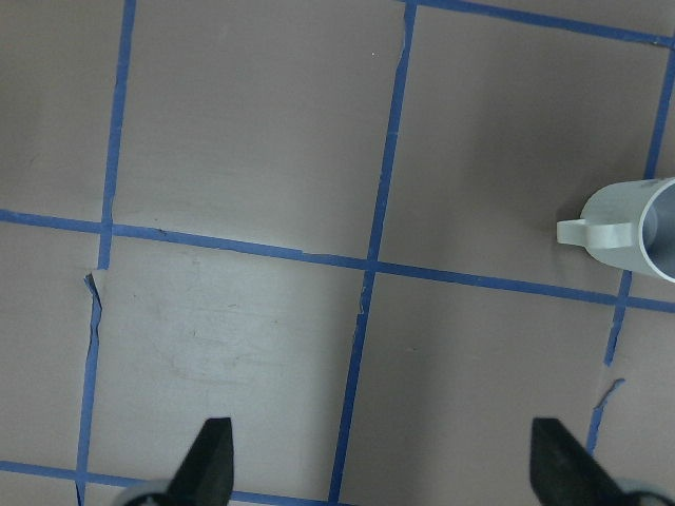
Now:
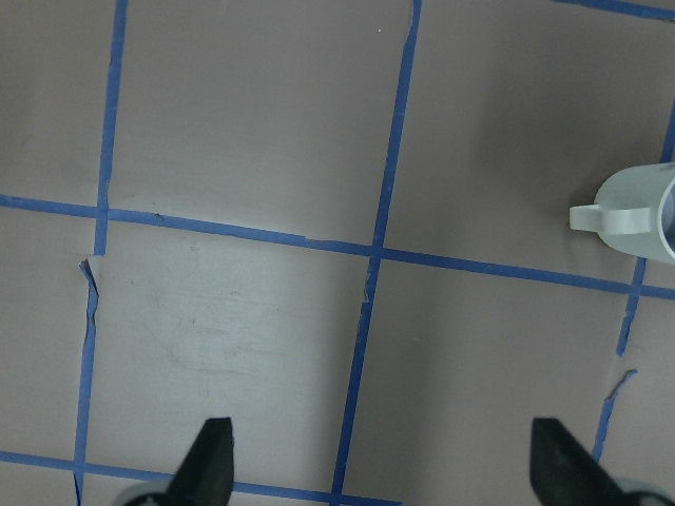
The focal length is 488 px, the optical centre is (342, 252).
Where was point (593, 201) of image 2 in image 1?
[579, 216]
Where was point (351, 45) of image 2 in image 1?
[346, 68]
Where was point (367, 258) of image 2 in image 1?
[362, 272]
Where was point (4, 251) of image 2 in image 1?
[11, 265]
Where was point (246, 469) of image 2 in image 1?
[245, 478]
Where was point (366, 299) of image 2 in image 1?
[361, 311]
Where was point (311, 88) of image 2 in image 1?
[308, 108]
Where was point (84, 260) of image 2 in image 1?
[89, 274]
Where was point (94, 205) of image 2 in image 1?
[99, 220]
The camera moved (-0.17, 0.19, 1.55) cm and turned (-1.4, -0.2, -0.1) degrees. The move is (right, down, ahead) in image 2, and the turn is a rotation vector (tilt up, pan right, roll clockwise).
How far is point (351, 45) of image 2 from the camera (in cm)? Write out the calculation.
Same point in image 1: (346, 68)
Lens distortion: small
With the camera's turn undone = (346, 68) rotated by (1.4, 0.2, 0.1) degrees = (348, 54)
Parallax in y = 54 − 45 = 9 px, too small to triangulate
Depth ≈ 41.2 cm
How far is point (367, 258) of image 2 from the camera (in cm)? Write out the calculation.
Same point in image 1: (362, 272)
Lens distortion: small
With the camera's turn undone = (362, 272) rotated by (1.4, 0.2, 0.1) degrees = (364, 260)
Parallax in x = 364 − 367 = -3 px, too small to triangulate
Depth ≈ 43.6 cm
